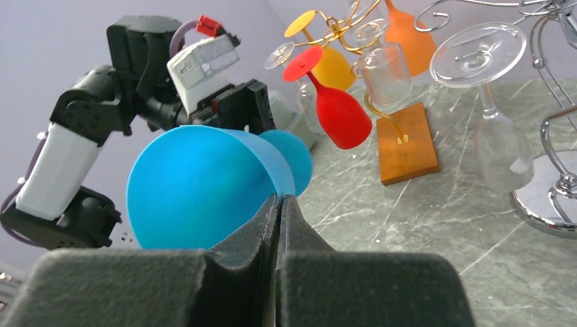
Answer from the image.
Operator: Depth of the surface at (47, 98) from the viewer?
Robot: 0.646 meters
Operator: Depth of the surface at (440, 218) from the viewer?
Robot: 0.532 meters
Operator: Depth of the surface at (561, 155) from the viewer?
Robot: 0.461 meters
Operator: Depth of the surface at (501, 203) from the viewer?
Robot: 0.488 meters
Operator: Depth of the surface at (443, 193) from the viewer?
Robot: 0.560 meters
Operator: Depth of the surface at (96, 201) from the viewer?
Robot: 0.482 meters
